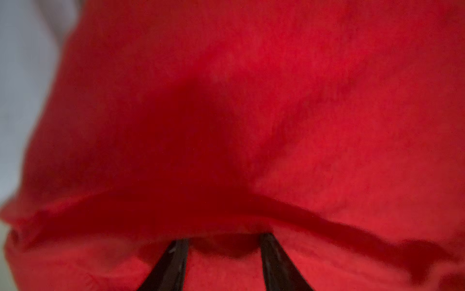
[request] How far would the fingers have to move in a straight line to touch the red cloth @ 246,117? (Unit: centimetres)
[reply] 6.4
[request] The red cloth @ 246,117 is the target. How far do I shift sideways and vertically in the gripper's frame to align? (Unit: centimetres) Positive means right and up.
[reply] 1.3, 6.0
